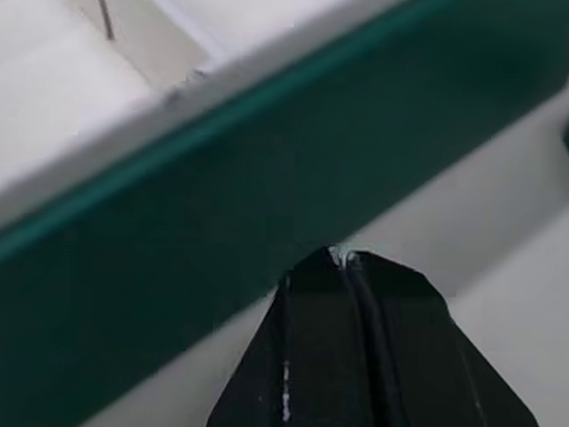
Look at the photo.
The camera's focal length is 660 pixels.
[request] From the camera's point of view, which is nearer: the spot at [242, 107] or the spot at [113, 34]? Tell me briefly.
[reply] Should be the spot at [242, 107].
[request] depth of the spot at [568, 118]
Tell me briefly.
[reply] Close to 6.7in.
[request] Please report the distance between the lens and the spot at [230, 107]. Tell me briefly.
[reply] About 3.7in from the camera.
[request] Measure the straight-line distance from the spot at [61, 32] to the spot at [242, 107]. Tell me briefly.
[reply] About 4.4in.
